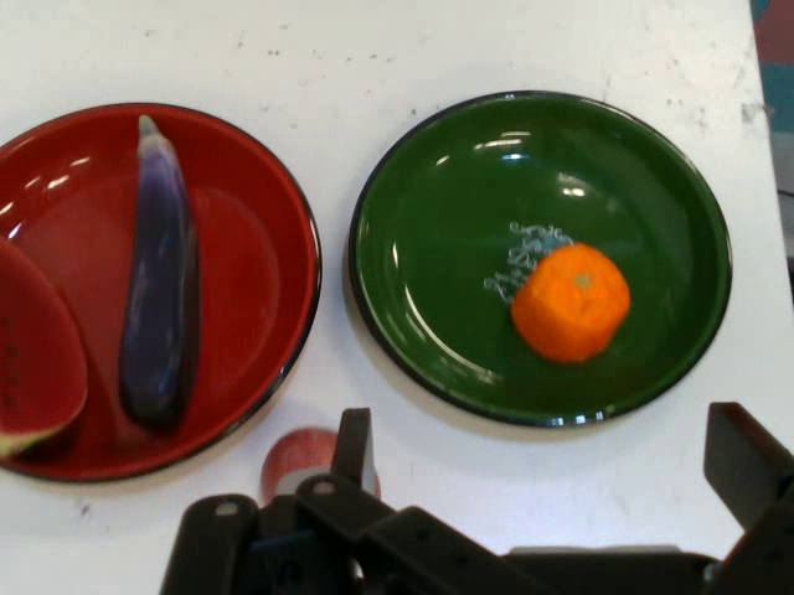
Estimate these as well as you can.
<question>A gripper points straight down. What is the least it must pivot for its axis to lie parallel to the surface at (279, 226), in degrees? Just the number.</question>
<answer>41</answer>
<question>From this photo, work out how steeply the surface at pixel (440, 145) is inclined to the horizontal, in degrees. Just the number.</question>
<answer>50</answer>
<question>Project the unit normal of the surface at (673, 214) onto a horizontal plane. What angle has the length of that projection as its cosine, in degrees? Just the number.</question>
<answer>53</answer>
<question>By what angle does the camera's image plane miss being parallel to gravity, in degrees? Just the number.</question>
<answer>67</answer>
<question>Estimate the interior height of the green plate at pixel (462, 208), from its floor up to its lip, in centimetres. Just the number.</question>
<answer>2.7</answer>
